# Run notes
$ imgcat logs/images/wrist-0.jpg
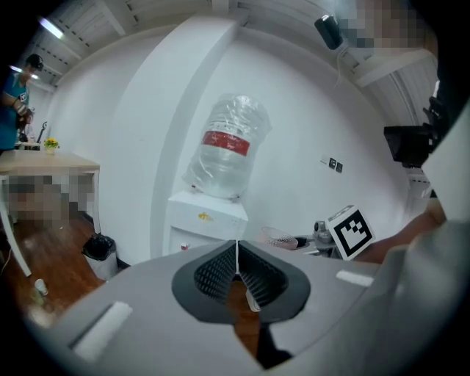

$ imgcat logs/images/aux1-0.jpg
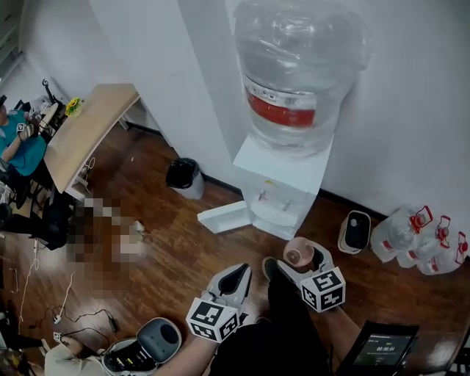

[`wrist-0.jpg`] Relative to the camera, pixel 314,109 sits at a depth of 797 mm.
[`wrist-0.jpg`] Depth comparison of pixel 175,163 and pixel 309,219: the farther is pixel 309,219.
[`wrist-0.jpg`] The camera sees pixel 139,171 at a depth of 490 mm.
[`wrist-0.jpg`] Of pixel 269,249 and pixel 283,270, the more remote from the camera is pixel 269,249.
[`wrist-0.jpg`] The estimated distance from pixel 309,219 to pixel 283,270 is 1115 mm.
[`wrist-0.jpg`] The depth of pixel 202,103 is 684 mm.
